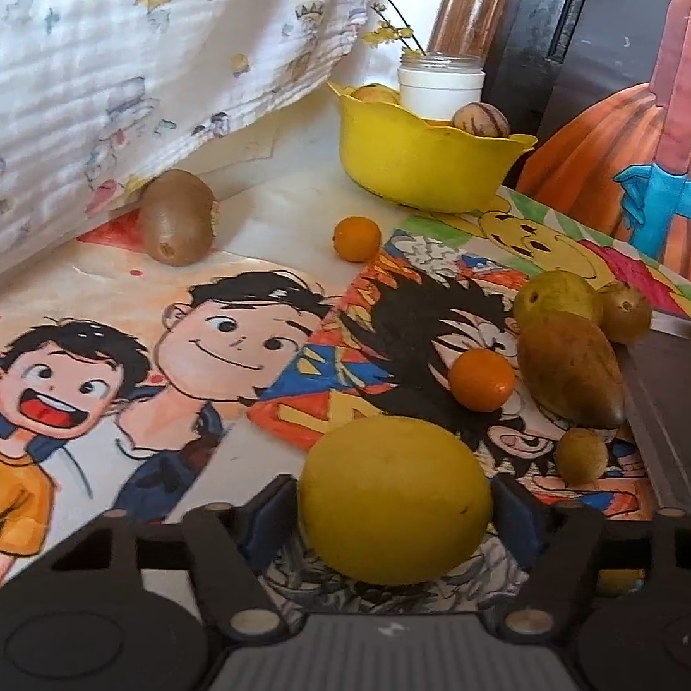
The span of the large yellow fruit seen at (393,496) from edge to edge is 0.053 m.
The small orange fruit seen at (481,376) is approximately 0.032 m in width.
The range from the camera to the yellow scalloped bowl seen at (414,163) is 0.385 m.
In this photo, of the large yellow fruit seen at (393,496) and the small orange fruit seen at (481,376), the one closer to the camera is the large yellow fruit.
